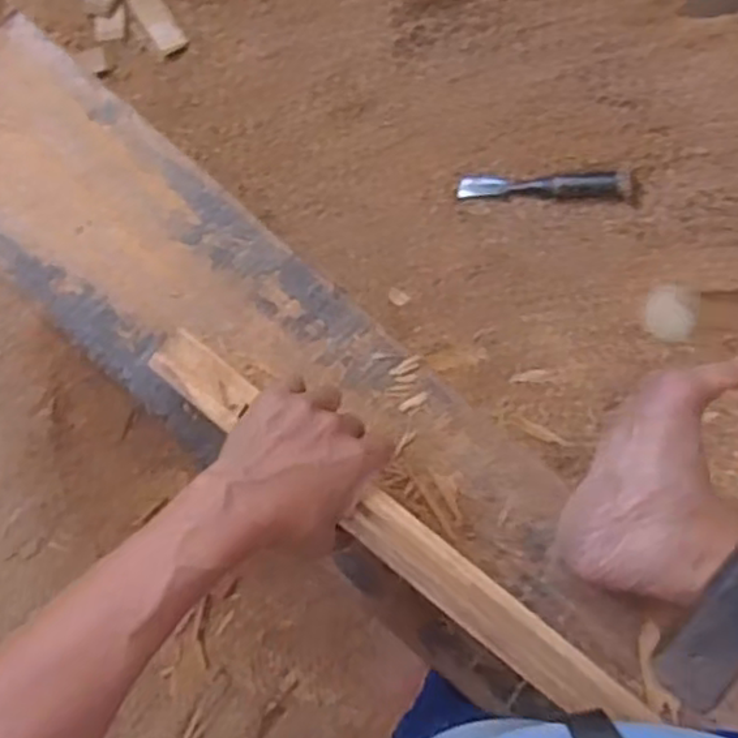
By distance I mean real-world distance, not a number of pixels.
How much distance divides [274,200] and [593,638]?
74.0 cm

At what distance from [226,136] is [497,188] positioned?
40.4 centimetres

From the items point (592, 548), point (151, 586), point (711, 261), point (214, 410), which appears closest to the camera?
point (151, 586)

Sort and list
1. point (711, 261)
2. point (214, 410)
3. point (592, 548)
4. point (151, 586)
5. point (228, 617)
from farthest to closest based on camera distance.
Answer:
point (228, 617), point (711, 261), point (592, 548), point (214, 410), point (151, 586)

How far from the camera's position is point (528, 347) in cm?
112.3

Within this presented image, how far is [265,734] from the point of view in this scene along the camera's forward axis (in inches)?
51.10

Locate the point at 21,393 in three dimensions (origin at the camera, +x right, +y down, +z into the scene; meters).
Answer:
(-0.558, 0.039, 1.283)

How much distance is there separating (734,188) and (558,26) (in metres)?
0.308

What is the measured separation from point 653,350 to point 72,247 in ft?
2.410

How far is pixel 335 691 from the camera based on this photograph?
1.311 meters

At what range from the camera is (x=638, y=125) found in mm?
1100

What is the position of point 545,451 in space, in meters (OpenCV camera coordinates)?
(0.217, 0.101, 1.086)

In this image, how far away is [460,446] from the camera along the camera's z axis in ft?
2.264

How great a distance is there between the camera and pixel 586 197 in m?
1.127

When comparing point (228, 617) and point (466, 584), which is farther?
point (228, 617)

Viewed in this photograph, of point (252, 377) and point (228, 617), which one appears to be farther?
point (228, 617)

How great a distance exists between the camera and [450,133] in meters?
1.173

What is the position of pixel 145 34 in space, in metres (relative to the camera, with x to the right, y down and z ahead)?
(-0.362, -0.541, 1.274)

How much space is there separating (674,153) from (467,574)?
0.736m

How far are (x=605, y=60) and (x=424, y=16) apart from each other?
10.02 inches

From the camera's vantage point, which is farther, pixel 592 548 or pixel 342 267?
pixel 342 267

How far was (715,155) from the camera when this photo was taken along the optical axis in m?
1.078

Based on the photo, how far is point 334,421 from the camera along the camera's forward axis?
0.557 metres
